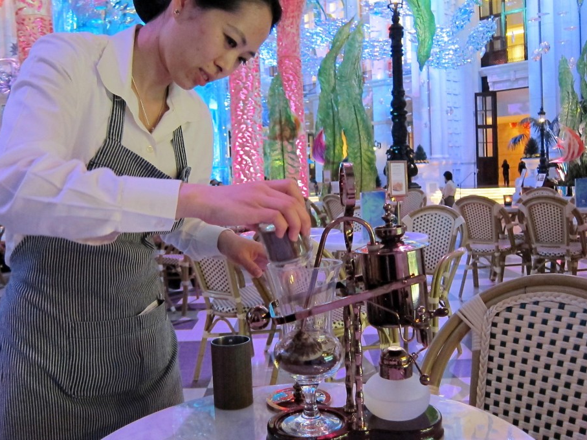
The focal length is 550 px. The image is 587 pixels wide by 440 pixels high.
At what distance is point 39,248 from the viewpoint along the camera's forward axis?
2.94ft

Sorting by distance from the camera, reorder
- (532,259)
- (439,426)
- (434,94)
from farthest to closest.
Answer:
1. (434,94)
2. (532,259)
3. (439,426)

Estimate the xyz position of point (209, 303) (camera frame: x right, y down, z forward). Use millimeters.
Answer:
(-468, 466, 3062)

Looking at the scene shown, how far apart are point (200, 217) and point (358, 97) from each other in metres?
7.27

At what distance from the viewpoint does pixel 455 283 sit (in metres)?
5.52

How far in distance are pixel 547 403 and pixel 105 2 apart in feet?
31.0

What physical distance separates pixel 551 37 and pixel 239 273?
1494cm

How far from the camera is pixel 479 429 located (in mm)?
769

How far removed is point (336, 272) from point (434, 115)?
15999 mm

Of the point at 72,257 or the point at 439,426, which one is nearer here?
the point at 439,426

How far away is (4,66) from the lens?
1315 centimetres

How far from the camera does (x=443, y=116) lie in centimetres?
1592

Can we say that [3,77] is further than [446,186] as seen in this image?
Yes

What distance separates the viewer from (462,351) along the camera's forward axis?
3.27 m

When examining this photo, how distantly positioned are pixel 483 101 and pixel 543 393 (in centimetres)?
1862

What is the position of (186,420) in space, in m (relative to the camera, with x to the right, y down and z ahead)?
(-0.16, 0.31, 0.84)

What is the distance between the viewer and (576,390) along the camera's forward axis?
1.04 meters

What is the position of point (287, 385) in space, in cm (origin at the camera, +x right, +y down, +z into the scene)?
(-1, 30, 100)

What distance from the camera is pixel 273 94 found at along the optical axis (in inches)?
316

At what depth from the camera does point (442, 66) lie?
1284cm

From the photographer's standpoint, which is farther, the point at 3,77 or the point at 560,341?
the point at 3,77

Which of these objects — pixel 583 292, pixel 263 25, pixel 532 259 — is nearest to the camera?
pixel 263 25

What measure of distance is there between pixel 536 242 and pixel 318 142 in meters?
7.27
